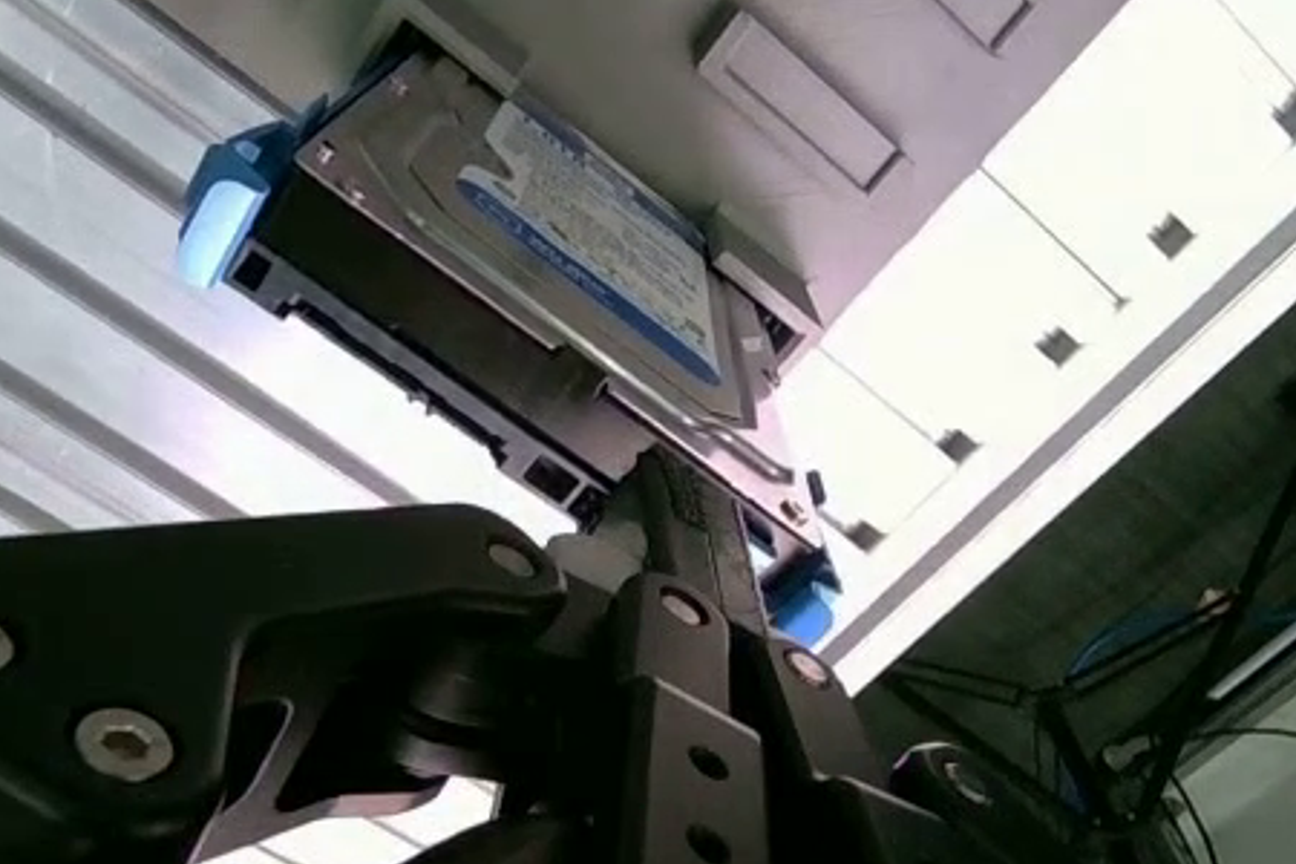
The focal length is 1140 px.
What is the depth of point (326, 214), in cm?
16.1
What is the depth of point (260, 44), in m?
0.285
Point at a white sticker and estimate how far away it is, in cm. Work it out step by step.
Location: (565, 203)
Edge pixels: (488, 142), (713, 317)
Size in pixels = √((713 - 488)² + (317 - 142)²) = 285 px
Real size ≈ 5.8 cm
Depth = focal length × real size / size in pixels = 1140 × 5.8 / 285 = 23.2 cm
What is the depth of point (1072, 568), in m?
1.291
